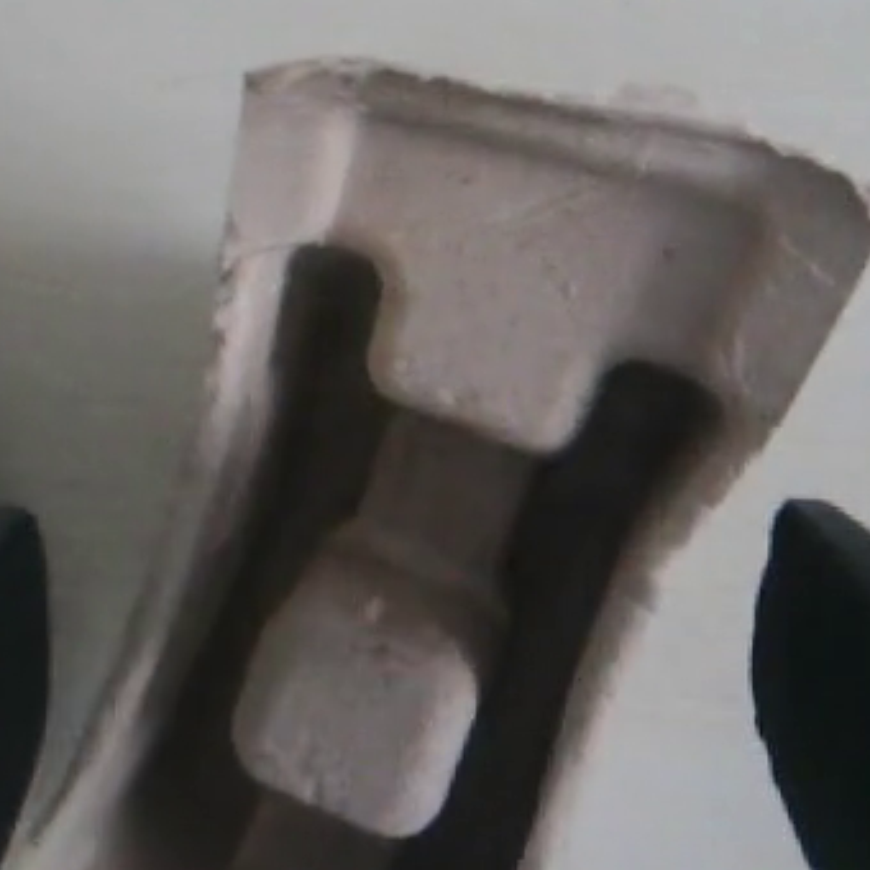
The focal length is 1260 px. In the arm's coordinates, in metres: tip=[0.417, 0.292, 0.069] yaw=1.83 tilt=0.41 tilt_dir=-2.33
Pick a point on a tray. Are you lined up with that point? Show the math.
Tray: at (490, 466)
Spot straight below the gripper: (452, 531)
Error right in the picture ~ 0.004 m
Error up in the picture ~ 0.008 m
Picture right, in the arm's axes = (cos(yaw), sin(yaw)) = (cos(1.83), sin(1.83)) = (-0.256, 0.967)
Picture up, in the arm's axes = (-sin(yaw), cos(yaw)) = (-0.967, -0.256)
Move = error right * picture right + error up * picture up = 0.004 * (-0.256, 0.967) + 0.008 * (-0.967, -0.256) = (-0.009, 0.002) m
Target = tip + move = (0.417, 0.292) + (-0.009, 0.002) = (0.408, 0.294) m
Length of the move = sqrt((-0.009)**2 + 0.002**2) = 0.009 m
Lined up (within 0.02 m)? 0.009 < 0.02, so yes
